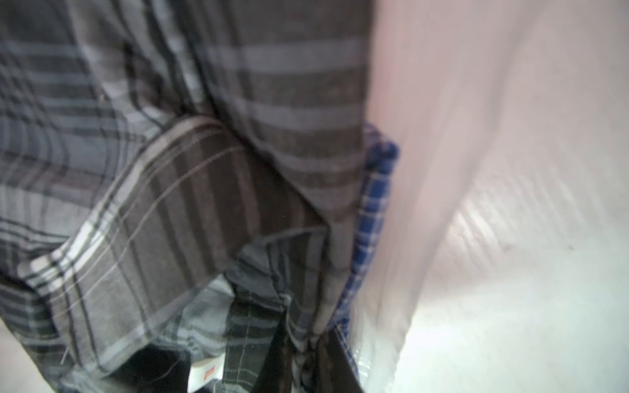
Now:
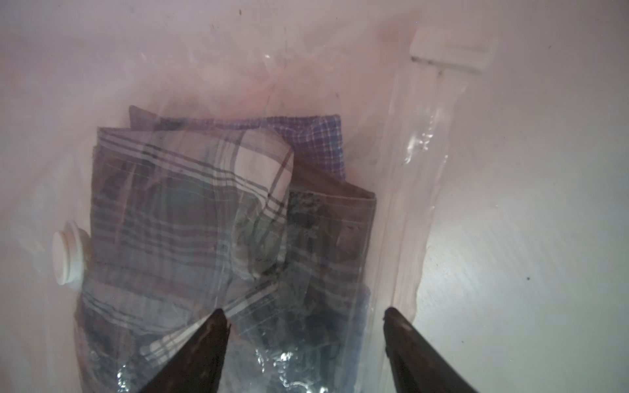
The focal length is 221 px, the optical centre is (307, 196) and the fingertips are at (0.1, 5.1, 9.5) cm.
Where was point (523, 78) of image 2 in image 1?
out of view
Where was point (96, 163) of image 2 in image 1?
out of view
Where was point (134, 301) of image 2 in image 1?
[8, 197]
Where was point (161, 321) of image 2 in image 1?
[48, 226]
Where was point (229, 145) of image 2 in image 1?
out of view
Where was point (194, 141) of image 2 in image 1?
out of view
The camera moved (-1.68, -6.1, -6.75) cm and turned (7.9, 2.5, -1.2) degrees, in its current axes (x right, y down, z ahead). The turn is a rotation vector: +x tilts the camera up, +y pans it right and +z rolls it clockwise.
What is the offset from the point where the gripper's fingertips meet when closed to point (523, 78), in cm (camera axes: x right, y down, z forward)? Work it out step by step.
Same point in image 1: out of view, so can't triangulate
Depth by eye ≈ 12.8 cm
Right of the camera ≈ 12.6 cm
Down from the camera ≈ -6.4 cm
From the fingertips = (right, down, depth) - fingertips = (12.6, -6.4, 12.8) - (0.1, 5.1, 9.5) = (12.5, -11.5, 3.3) cm
Is that point where the fingertips would close? no
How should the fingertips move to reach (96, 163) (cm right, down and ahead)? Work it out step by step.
Same point in image 1: out of view, so can't triangulate
Depth by eye ≈ 18.0 cm
Right of the camera ≈ -17.2 cm
Down from the camera ≈ -2.5 cm
From the fingertips = (right, down, depth) - fingertips = (-17.2, -2.5, 18.0) - (0.1, 5.1, 9.5) = (-17.3, -7.6, 8.5) cm
Is that point where the fingertips would close? no
